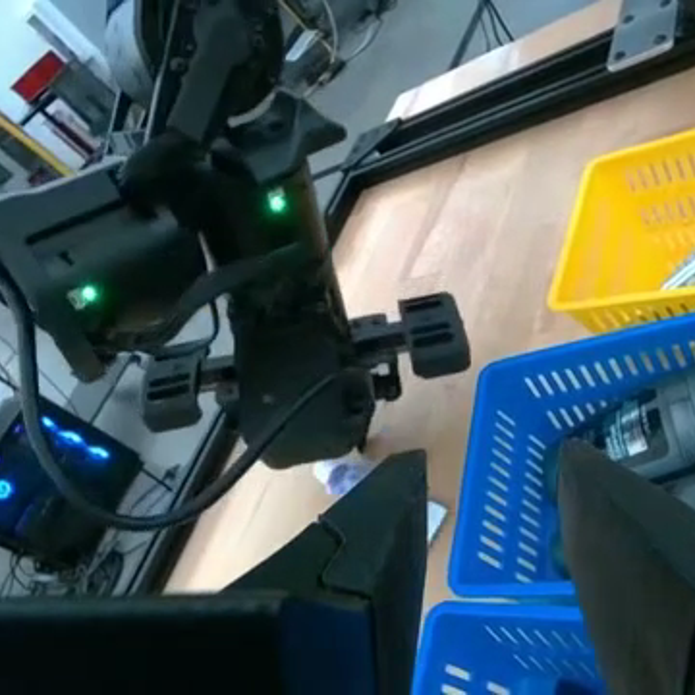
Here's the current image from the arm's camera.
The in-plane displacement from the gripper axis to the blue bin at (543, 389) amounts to 4.3 centimetres right and 6.2 centimetres down.
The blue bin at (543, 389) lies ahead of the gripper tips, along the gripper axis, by 17.8 centimetres.
